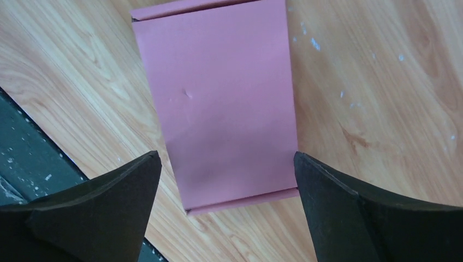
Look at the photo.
claw tip to the pink box near (214, 43) distance:
69 mm
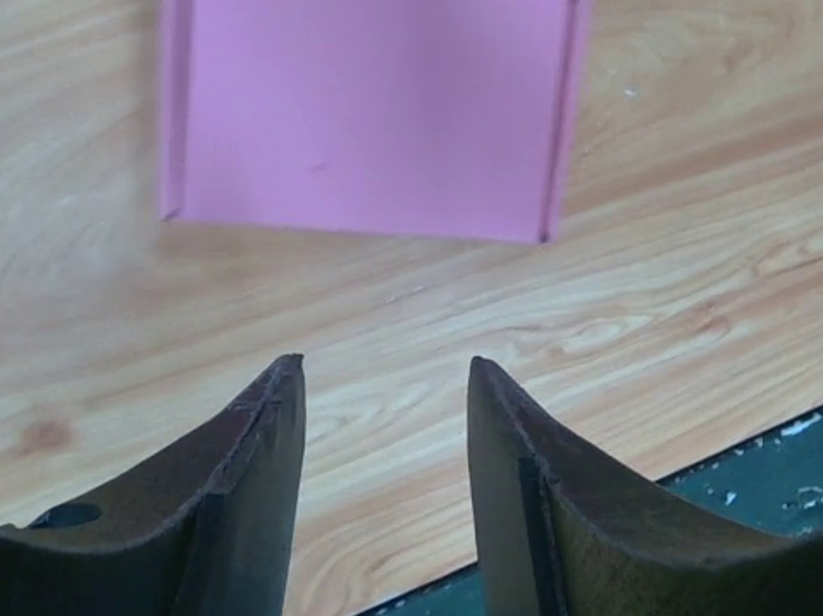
claw tip to the pink sheet near (371, 86) distance:
109 mm
